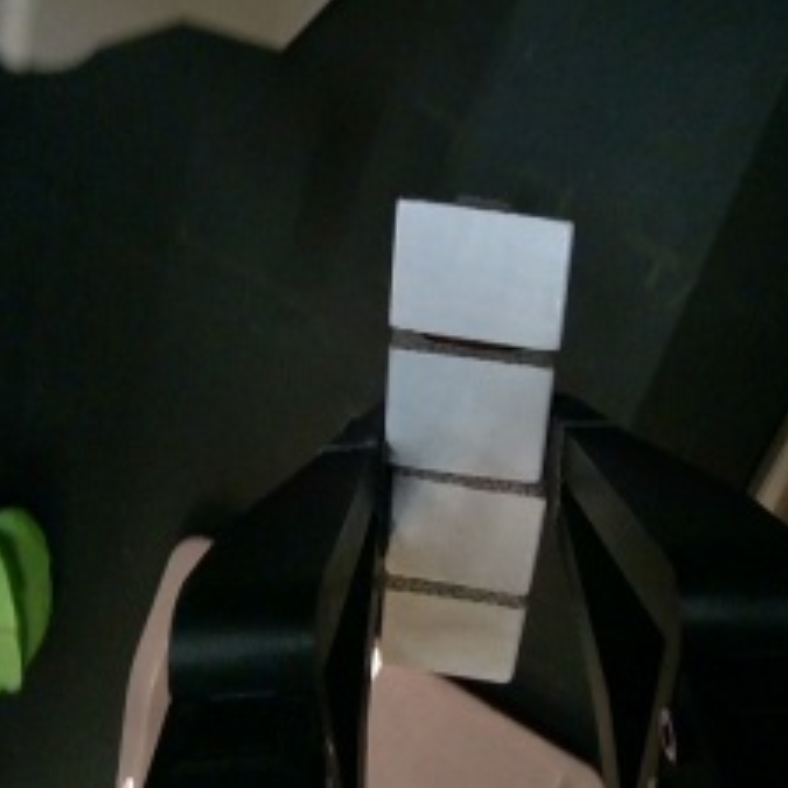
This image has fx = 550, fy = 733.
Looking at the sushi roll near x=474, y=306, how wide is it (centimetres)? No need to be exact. 3 centimetres.
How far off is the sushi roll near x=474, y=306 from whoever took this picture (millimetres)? 110 millimetres.
